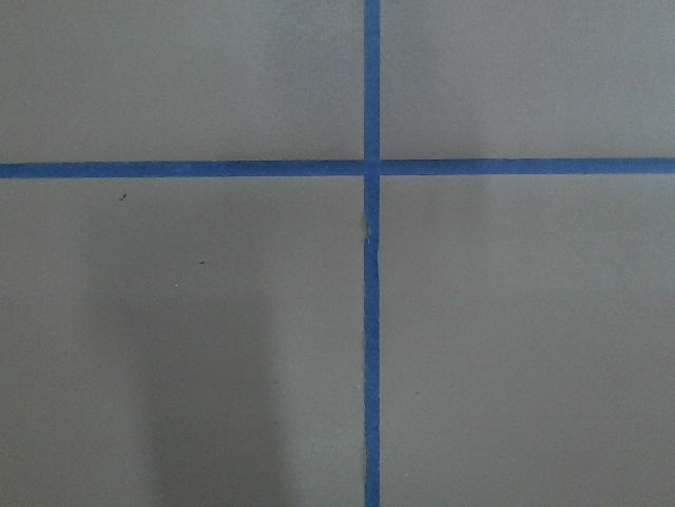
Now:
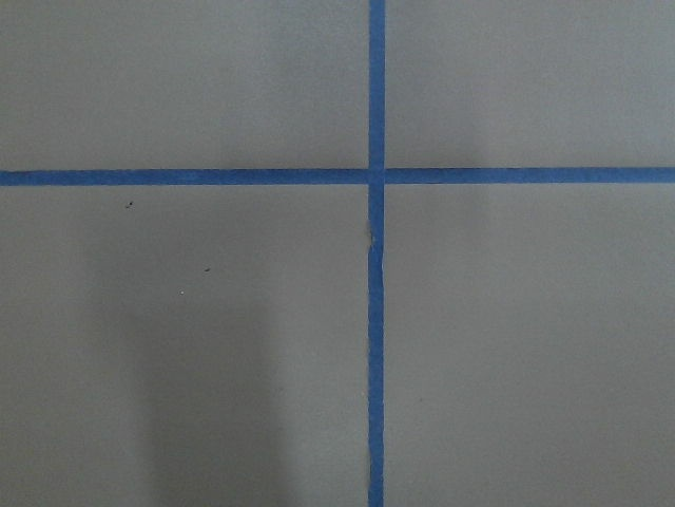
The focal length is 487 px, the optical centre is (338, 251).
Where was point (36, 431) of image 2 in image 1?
[31, 425]
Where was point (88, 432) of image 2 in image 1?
[82, 426]
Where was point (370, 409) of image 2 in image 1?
[366, 402]
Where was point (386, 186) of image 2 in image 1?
[382, 177]
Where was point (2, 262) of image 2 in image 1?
out of view
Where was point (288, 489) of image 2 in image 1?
[284, 483]
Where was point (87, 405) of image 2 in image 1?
[81, 398]
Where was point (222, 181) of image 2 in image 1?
[216, 173]
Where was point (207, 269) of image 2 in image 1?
[201, 262]
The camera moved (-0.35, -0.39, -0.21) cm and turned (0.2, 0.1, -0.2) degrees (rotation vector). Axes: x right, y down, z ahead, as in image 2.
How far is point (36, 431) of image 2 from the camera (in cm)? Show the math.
In image 1: (31, 425)
Lens distortion: small
With the camera's turn undone = (31, 425) rotated by (-0.2, -0.1, 0.2) degrees = (29, 426)
Shift in x = 29 − 36 = -7 px, too small to triangulate
Depth by eye ≈ 32.6 cm
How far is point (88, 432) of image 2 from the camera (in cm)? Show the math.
In image 1: (82, 426)
Lens distortion: small
With the camera's turn undone = (82, 426) rotated by (-0.2, -0.1, 0.2) degrees = (80, 427)
Shift in x = 80 − 88 = -8 px, too small to triangulate
Depth by eye ≈ 32.6 cm
